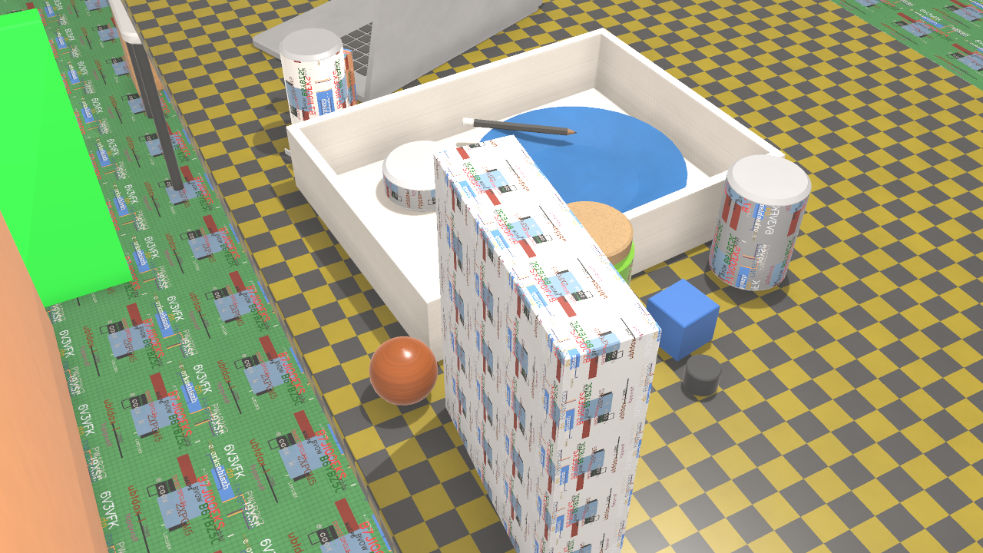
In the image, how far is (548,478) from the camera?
21.91 inches

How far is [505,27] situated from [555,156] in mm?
303

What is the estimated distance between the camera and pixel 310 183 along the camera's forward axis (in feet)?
3.11

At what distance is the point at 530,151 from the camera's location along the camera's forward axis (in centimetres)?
103.6

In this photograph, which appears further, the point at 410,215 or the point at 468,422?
the point at 410,215

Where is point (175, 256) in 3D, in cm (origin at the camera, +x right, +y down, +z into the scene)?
(-77.6, -5.0, 230.0)

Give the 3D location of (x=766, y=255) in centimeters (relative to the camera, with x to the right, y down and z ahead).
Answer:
(25.0, -1.9, 85.0)

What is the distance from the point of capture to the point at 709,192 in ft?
2.91

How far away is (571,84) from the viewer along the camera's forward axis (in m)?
1.12

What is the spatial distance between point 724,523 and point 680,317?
0.587 ft

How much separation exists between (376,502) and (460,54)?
0.67 meters

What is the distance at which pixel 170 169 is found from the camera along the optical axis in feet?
8.01

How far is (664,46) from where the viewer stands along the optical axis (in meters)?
1.22

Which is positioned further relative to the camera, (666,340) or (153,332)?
(153,332)

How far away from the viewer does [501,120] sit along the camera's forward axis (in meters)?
1.09

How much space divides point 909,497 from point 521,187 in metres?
0.40

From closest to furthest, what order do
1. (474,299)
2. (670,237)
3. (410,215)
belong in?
1. (474,299)
2. (670,237)
3. (410,215)

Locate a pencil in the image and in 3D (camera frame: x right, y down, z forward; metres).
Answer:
[517, 127], at (0.028, -0.165, 1.032)
